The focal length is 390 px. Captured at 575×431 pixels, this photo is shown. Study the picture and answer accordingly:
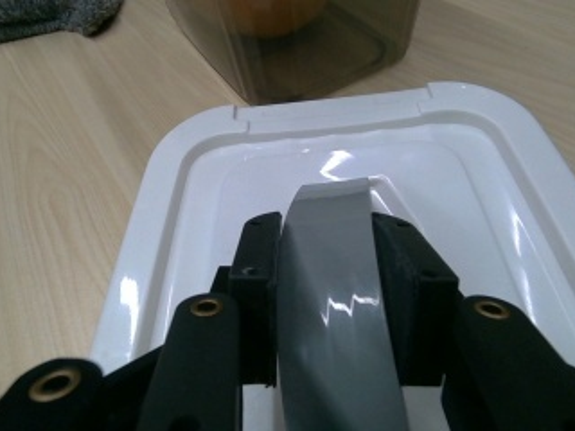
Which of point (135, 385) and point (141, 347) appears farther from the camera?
point (141, 347)

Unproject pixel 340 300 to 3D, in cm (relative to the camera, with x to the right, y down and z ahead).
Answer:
(1.0, 1.7, 7.6)

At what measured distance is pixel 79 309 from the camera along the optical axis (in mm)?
187

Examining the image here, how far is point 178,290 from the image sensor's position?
0.12 meters

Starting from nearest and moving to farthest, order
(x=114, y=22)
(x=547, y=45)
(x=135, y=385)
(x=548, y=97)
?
(x=135, y=385)
(x=548, y=97)
(x=547, y=45)
(x=114, y=22)

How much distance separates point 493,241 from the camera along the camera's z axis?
0.12 m

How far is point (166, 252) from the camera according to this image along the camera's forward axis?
0.13 m

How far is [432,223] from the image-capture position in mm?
127

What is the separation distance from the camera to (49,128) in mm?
280

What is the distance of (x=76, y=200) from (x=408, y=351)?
0.727 ft

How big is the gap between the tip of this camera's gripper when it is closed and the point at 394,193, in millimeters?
42

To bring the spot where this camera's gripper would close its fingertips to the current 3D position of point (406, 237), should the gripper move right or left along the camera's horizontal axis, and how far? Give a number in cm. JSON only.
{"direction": "right", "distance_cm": 1.7}

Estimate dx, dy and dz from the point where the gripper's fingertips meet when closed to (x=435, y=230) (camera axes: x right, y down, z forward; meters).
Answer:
(0.038, -0.002, 0.012)

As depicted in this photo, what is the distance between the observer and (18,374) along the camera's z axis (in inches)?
6.73

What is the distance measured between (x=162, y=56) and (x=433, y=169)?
26.1 centimetres

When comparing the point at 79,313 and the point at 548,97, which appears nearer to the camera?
the point at 79,313

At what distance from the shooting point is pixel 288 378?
7.2 cm

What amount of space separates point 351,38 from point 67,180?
7.78 inches

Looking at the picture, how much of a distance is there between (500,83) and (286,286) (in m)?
0.24

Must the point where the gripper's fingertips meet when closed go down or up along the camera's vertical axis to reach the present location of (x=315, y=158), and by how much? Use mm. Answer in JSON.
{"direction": "up", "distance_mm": 30}

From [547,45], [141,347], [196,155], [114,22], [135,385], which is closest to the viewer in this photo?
[135,385]

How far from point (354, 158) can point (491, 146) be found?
59mm

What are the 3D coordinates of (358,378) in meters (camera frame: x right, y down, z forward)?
(0.013, 0.029, 0.070)

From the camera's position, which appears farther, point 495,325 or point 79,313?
point 79,313

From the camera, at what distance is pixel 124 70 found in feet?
1.04

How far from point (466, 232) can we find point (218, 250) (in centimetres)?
7.9

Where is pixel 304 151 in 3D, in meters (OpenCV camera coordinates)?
(0.007, -0.027, 0.168)
